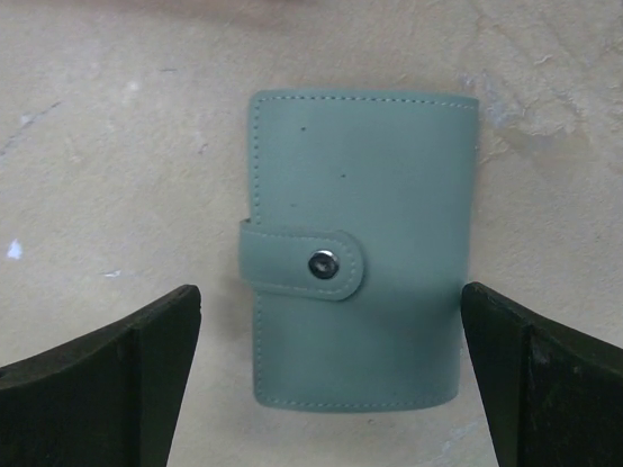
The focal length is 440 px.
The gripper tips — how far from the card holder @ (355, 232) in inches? Around 1.0 inches.
